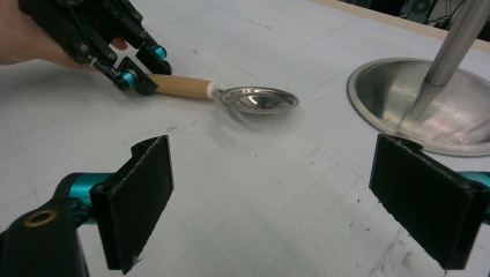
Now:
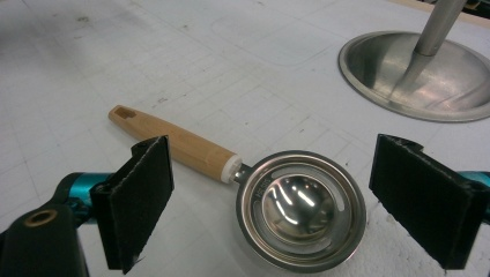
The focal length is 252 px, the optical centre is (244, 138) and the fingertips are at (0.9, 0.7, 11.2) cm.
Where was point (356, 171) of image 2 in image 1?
[369, 208]
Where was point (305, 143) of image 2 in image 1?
[315, 178]
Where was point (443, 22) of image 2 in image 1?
[456, 51]
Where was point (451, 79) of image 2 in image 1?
[462, 110]
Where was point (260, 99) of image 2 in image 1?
[269, 129]
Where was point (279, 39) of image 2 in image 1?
[287, 66]
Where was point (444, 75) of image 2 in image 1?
[455, 106]
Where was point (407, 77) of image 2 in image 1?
[416, 108]
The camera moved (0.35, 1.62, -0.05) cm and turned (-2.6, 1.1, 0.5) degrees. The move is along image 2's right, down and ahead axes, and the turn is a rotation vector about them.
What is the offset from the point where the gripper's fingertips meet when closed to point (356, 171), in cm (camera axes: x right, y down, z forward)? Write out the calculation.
In image 1: (369, 208)
Lens distortion: small
With the camera's turn undone = (369, 208) rotated by (2.6, -1.1, -0.5) degrees = (362, 194)
Disparity in y = 194 - 171 = 23 px
Pixels from centre = 194 - 138 = 56 px
Depth = (focal length * move down - pixels from centre * move ahead) / disparity = (252 * 1.62 - 56 * (-0.05)) / 23 = (408.24 - (-2.8)) / 23 = 411.04 / 23 = 17.9 cm
Right of the camera = (x - centre x) * depth / focal length = (356 - 244) * 17.9 / 252 = 8.0 cm
Down from the camera = (y - centre y) * depth / focal length = (171 - 138) * 17.9 / 252 = 2.3 cm
Offset = (right, down, depth) - fingertips = (8.0, 2.3, 17.9) - (0.9, 0.7, 11.2) = (7.1, 1.6, 6.7) cm
Between the fingers? no
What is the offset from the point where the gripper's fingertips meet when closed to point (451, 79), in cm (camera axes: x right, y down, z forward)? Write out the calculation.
In image 1: (462, 110)
Lens distortion: small
With the camera's turn undone = (462, 110) rotated by (2.6, -1.1, -0.5) degrees = (455, 97)
Disparity in y = 97 - 79 = 18 px
Pixels from centre = 97 - 138 = -41 px
Depth = (focal length * move down - pixels from centre * move ahead) / disparity = (252 * 1.62 - (-41) * (-0.05)) / 18 = (408.24 - 2.05) / 18 = 406.19 / 18 = 22.6 cm
Right of the camera ≈ 18.7 cm
Down from the camera ≈ -5.4 cm
Offset = (right, down, depth) - fingertips = (18.7, -5.4, 22.6) - (0.9, 0.7, 11.2) = (17.8, -6.1, 11.4) cm
Between the fingers? no
